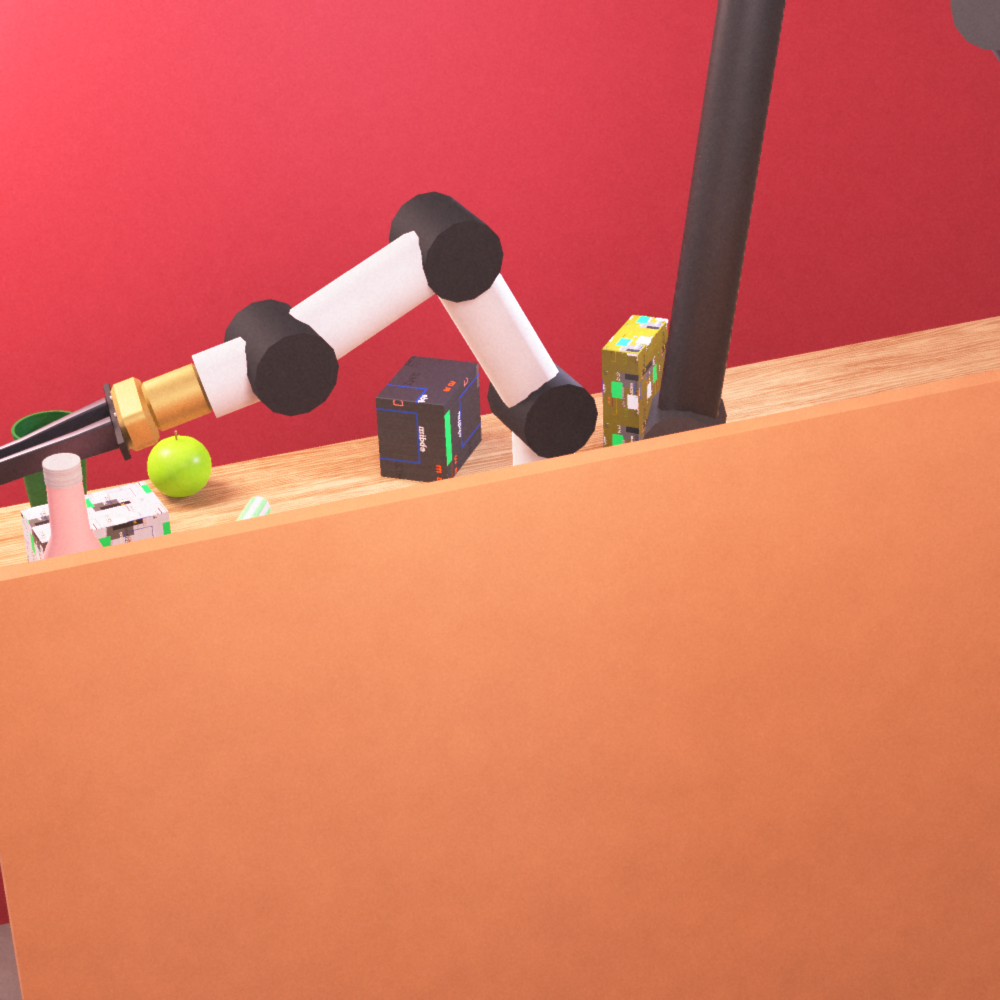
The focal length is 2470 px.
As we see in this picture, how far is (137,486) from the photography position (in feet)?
7.979

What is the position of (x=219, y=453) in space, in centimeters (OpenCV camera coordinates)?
(-34.3, -5.7, 301.9)

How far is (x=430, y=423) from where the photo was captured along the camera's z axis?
2529 millimetres

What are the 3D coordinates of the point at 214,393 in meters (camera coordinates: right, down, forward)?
(-0.242, -0.090, 2.095)

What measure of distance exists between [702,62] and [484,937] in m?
1.312

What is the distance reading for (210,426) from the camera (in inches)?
118.07

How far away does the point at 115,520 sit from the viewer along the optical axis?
7.778 ft

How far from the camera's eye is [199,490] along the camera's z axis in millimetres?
2549

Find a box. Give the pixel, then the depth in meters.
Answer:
(429, 419), 2.527 meters

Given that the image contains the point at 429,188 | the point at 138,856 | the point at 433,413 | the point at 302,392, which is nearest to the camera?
the point at 138,856

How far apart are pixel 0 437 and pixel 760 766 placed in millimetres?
1168

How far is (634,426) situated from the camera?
2.436m

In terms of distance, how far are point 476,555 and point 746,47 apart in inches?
18.92

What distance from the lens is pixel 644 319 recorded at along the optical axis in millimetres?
2469

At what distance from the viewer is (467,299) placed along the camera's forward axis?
218.7 cm

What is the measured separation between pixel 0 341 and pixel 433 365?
0.572 metres

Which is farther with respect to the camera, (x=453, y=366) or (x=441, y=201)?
(x=453, y=366)
